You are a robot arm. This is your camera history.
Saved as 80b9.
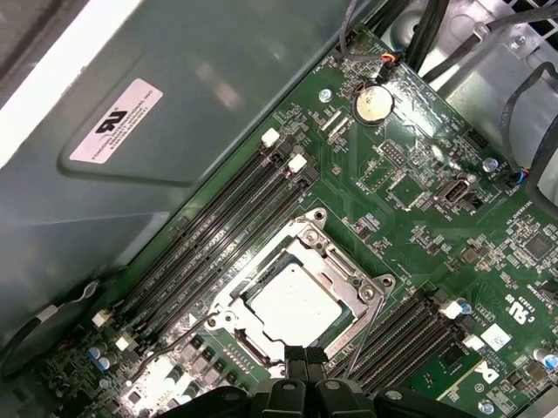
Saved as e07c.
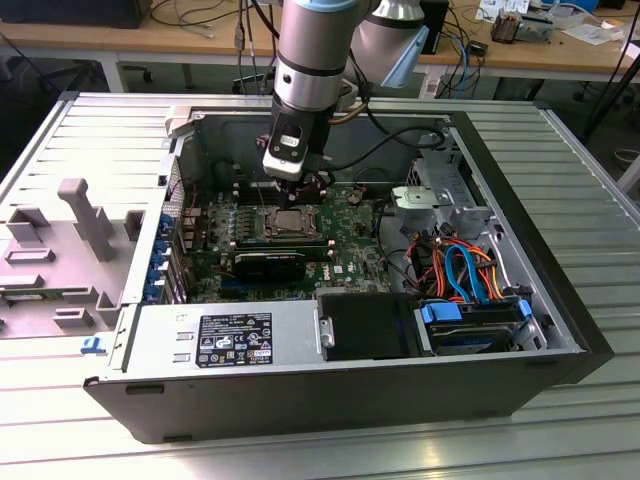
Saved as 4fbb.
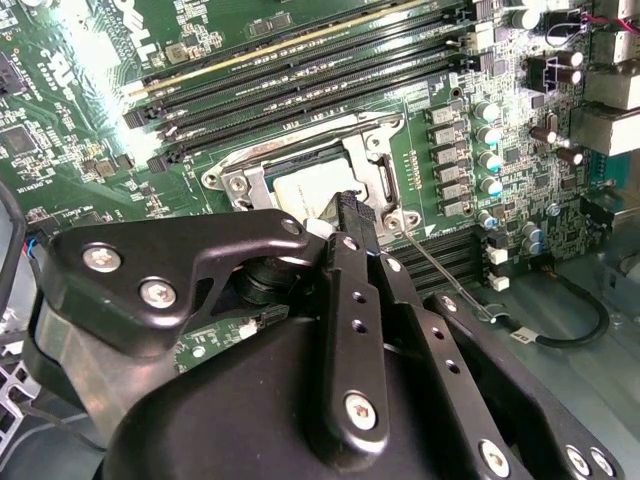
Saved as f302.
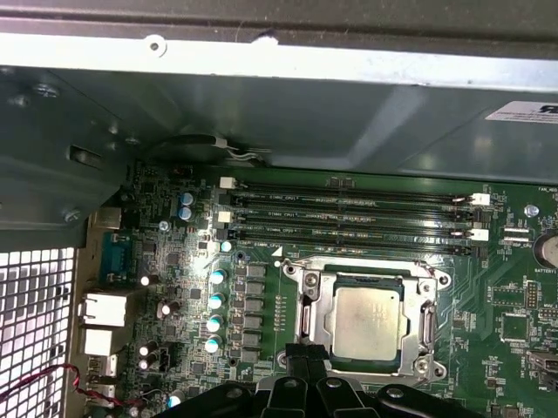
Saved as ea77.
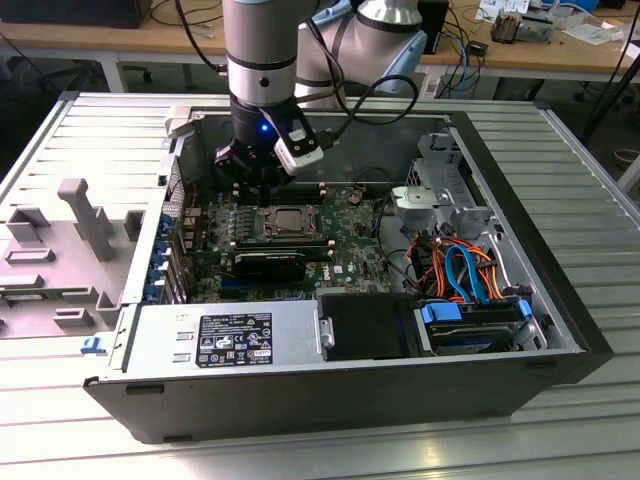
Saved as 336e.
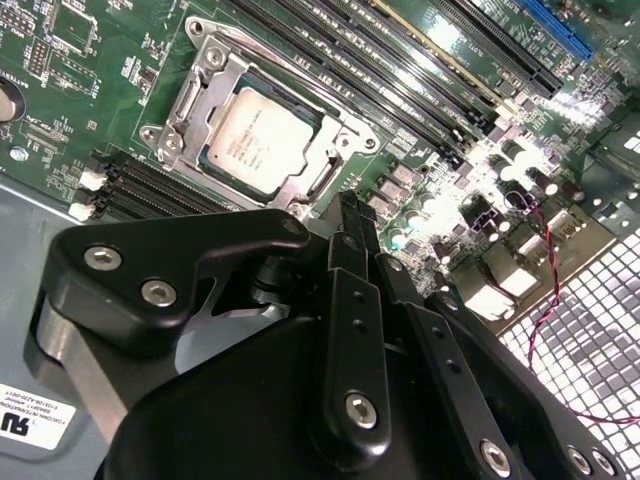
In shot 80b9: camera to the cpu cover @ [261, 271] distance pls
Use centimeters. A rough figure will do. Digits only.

21

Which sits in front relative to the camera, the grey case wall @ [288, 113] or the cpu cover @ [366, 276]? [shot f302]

grey case wall

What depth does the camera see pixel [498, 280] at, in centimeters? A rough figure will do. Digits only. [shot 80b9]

20

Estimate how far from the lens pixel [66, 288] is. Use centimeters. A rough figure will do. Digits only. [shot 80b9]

18

